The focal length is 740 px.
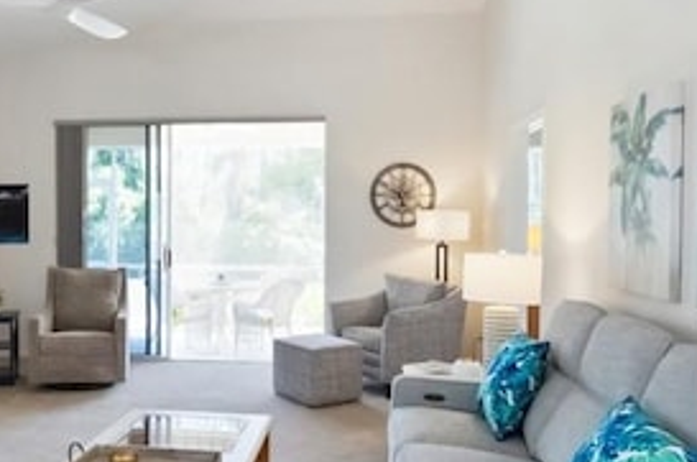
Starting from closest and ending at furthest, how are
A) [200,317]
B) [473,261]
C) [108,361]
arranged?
1. [473,261]
2. [108,361]
3. [200,317]

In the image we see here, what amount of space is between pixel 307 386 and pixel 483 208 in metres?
2.36

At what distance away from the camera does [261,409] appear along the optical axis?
16.2ft

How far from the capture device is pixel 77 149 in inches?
265

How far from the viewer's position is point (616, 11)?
322cm

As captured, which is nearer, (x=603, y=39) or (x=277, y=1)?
(x=603, y=39)

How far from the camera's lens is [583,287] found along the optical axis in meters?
3.68

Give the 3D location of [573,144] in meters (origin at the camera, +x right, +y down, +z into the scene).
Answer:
(1.09, -0.43, 3.83)

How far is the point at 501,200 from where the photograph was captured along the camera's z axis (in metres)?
5.80

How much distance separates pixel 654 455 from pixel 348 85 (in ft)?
16.9

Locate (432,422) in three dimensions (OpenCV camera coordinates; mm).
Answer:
(330, 792, 3112)

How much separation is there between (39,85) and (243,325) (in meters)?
3.05

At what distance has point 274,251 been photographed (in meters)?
8.70

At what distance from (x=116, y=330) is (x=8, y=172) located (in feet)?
6.92

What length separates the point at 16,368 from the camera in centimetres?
542

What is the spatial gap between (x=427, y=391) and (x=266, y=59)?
395 centimetres

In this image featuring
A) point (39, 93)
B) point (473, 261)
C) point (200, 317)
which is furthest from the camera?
point (200, 317)

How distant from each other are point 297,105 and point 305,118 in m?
0.13

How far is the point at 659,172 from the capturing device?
269cm

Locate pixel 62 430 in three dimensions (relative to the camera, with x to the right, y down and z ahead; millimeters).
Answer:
(-1745, 1208, 4291)

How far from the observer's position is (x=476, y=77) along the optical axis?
21.6 feet

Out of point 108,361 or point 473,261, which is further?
point 108,361

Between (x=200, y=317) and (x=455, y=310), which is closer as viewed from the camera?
(x=455, y=310)
